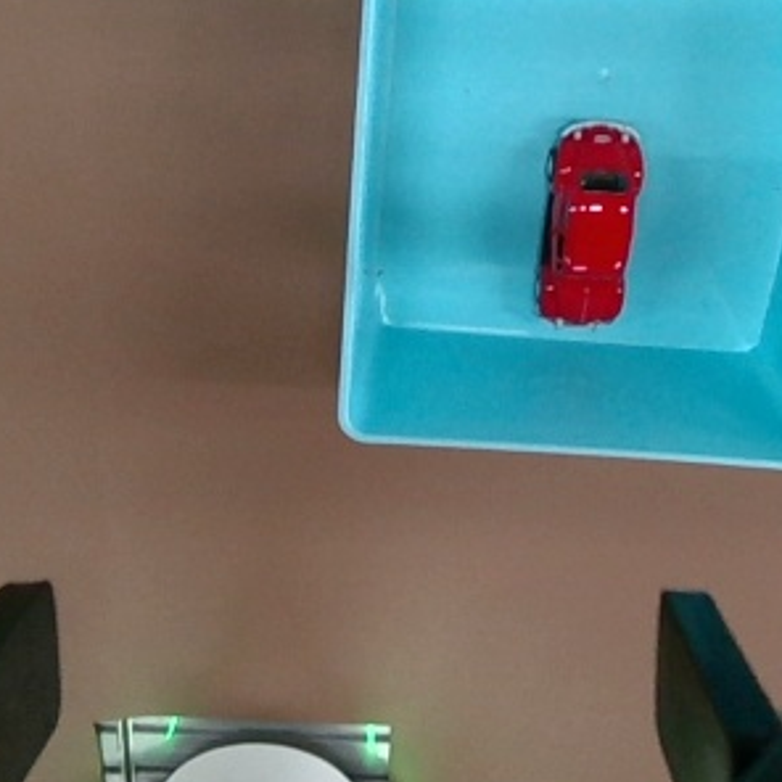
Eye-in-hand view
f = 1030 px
[request] Could you tell me whether the toy at pixel [595, 167] would fit into a gap 70 millimeters wide? Answer yes or no.
[reply] yes
[request] What is the longest dimension of the toy at pixel [595, 167]?
[reply] 104 millimeters
